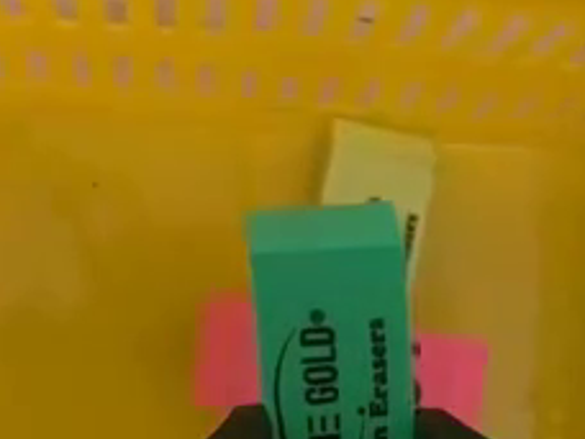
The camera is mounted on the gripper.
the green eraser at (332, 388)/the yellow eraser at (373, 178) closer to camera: green eraser
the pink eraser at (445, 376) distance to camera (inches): 5.7
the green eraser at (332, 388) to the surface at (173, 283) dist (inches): 2.4
